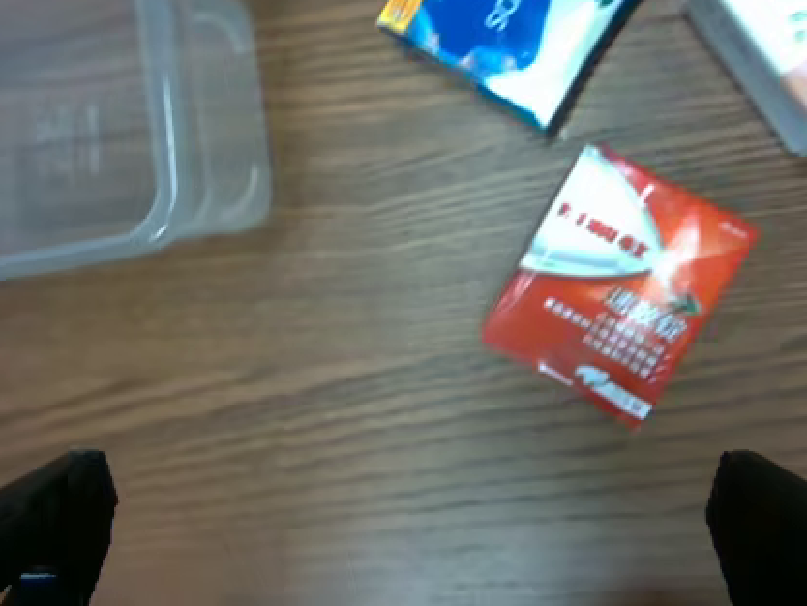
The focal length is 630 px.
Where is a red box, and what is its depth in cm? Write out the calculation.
Position in the image: (637, 250)
Opposite edges: (564, 382), (675, 184)
Apparent size = √((675 - 564)² + (382 - 184)²) = 227 px
True size ≈ 8.4 cm
Distance from the camera = focal length · true size / apparent size = 630 · 8.4 / 227 = 23.3 cm
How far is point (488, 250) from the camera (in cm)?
27.6
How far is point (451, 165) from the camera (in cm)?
27.9
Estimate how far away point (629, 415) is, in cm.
23.5
